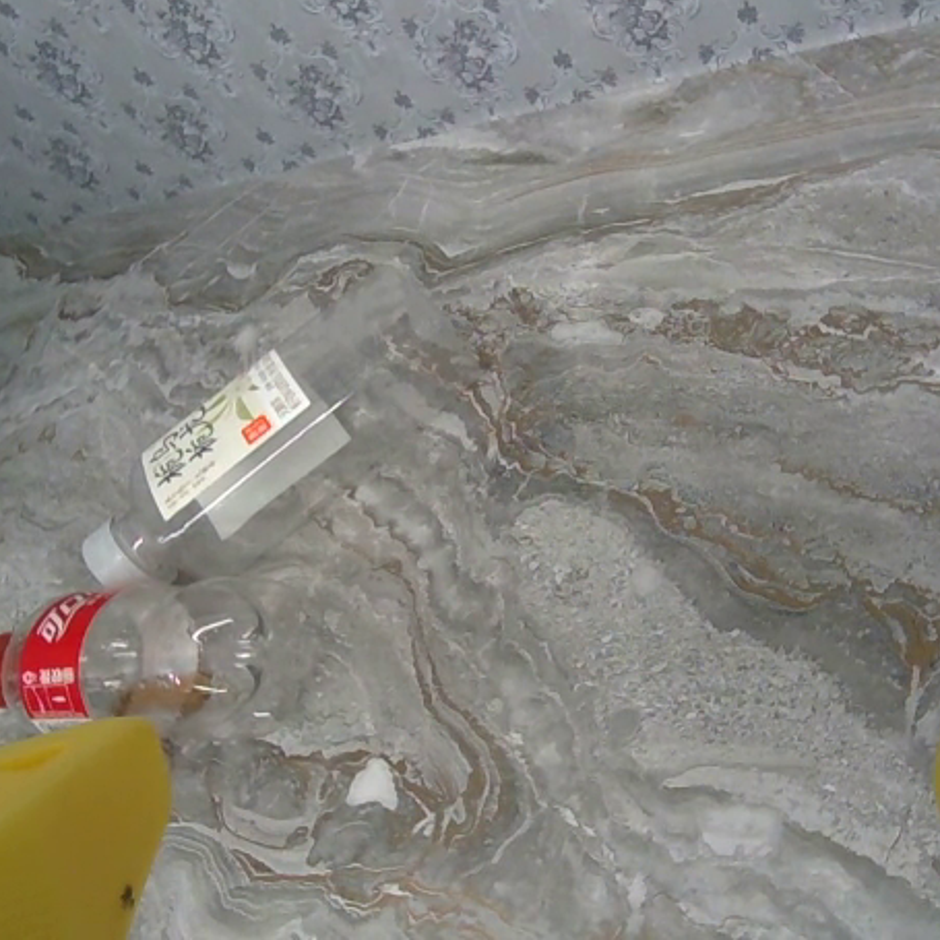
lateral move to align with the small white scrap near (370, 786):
Left by 6.4 cm
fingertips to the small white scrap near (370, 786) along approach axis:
14.7 cm
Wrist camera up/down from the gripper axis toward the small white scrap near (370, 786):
Down
